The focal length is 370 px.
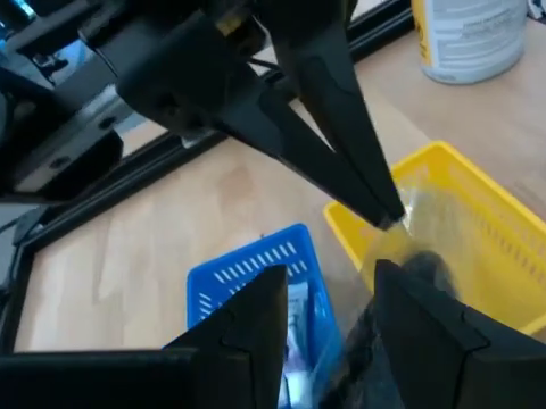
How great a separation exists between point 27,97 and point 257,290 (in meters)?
0.084

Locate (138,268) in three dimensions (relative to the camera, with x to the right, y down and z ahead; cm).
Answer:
(-15.9, 7.6, 44.4)

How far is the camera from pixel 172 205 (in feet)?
1.609

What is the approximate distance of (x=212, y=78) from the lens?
97 millimetres

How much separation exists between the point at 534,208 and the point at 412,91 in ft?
0.667

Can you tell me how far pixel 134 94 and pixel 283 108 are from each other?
0.126 ft

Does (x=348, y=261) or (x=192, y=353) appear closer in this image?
(x=192, y=353)

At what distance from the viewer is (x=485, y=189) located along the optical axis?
0.253 meters

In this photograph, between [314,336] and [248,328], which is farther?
[314,336]

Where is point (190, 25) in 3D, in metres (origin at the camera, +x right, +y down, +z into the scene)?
(-0.020, -0.043, 0.090)

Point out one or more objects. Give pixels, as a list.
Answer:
- tubes (294, 330)

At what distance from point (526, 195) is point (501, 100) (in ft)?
0.402

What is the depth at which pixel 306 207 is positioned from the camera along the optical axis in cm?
38.8

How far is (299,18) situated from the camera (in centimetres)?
9.6

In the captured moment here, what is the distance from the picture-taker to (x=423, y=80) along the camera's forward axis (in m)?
0.428

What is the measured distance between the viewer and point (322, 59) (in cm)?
9.9

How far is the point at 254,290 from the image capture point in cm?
8.3
